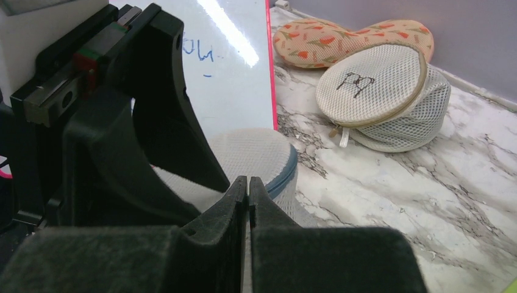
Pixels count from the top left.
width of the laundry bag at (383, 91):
159 millimetres
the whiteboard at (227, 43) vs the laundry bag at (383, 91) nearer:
the laundry bag
